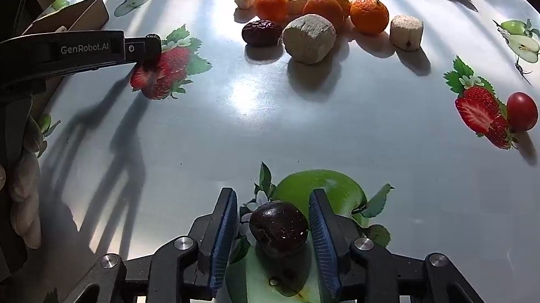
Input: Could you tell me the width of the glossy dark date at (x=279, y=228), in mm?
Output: approximately 24 millimetres
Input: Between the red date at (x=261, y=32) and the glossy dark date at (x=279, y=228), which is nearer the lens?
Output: the glossy dark date
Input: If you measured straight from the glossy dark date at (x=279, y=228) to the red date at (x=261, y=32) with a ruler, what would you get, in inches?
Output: approximately 5.6 inches
